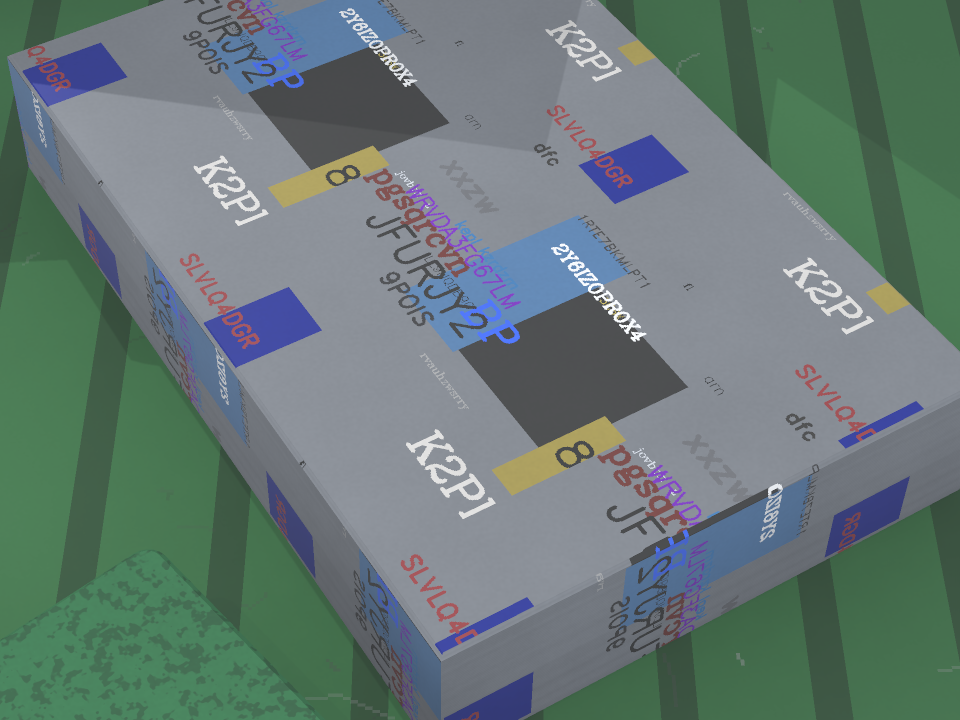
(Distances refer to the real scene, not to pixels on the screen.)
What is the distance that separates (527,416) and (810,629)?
62mm

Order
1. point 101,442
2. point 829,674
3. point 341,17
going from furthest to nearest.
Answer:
point 341,17
point 101,442
point 829,674

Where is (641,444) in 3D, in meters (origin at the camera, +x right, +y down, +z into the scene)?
(0.027, 0.014, 0.345)

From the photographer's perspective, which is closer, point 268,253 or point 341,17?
point 268,253

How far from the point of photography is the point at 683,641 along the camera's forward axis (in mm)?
356

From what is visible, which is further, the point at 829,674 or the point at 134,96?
the point at 134,96

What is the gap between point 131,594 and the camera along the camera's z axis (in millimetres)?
327

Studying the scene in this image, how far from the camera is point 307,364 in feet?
1.166

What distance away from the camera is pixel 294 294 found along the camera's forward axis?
36.6 cm

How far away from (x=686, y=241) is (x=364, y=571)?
89 mm

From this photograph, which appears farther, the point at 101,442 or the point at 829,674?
the point at 101,442

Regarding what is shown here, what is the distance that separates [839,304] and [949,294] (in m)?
0.054

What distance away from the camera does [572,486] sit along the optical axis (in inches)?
13.33

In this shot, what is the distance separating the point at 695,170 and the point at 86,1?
0.515 ft

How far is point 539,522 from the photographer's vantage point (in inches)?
13.13

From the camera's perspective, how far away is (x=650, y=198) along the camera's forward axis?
384 mm

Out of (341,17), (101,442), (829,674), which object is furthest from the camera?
(341,17)

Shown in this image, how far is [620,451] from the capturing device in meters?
0.343

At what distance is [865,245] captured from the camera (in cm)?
42.0

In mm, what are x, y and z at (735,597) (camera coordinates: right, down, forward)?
(43, 40, 357)

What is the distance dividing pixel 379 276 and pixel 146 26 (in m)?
0.084

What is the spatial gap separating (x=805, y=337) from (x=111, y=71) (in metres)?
0.144

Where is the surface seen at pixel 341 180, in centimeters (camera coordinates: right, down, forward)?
(-2.5, -3.3, 38.6)
